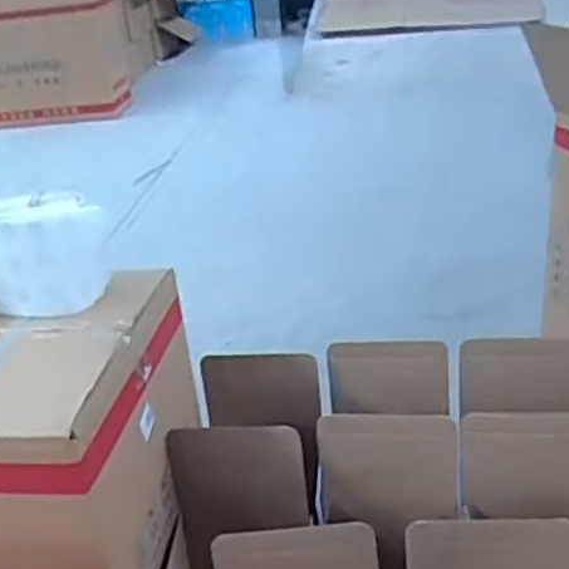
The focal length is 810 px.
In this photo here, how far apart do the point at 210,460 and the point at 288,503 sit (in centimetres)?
9.1

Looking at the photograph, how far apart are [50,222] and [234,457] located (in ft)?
0.93

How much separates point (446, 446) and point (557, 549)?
0.17 meters

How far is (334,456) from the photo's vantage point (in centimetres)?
80.3

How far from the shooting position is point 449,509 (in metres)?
0.82

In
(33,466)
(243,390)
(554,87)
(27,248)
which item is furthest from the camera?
(554,87)

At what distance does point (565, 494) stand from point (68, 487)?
48.7 cm

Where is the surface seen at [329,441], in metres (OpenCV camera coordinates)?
(0.045, 0.156, 0.798)

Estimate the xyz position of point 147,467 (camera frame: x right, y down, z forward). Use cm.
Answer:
(-13.4, 18.0, 78.2)

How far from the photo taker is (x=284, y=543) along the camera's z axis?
0.65 metres

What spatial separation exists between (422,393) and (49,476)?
1.503ft

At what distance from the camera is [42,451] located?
23.75 inches

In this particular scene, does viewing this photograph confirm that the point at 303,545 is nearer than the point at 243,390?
Yes

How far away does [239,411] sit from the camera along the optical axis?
0.91 m

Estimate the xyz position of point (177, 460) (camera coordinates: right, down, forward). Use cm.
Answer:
(-10.8, 17.7, 80.6)

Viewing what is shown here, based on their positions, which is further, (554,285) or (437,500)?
(554,285)

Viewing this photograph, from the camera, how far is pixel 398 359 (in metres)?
0.91

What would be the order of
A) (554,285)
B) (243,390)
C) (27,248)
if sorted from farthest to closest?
(554,285) > (243,390) > (27,248)

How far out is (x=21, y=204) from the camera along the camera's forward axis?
2.535 ft

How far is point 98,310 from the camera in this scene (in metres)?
0.78

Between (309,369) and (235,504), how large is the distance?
17.0cm

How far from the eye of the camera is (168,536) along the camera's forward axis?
0.79 metres

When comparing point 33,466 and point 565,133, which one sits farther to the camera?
point 565,133
